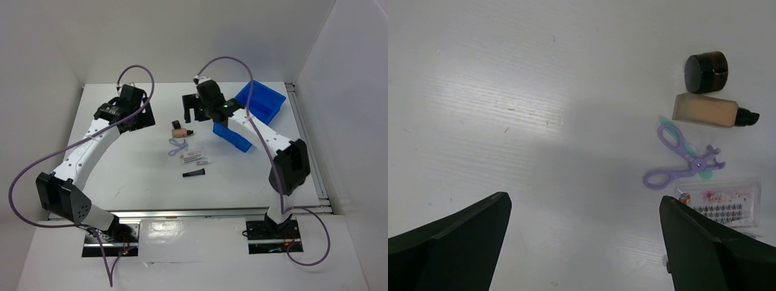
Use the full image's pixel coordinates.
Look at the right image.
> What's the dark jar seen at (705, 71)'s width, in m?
0.049 m
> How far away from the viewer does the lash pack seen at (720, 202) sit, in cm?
37.7 cm
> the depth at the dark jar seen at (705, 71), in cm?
30.3 cm
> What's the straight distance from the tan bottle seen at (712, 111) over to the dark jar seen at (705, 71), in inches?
1.9 in
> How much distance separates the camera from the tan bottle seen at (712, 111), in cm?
32.5 cm
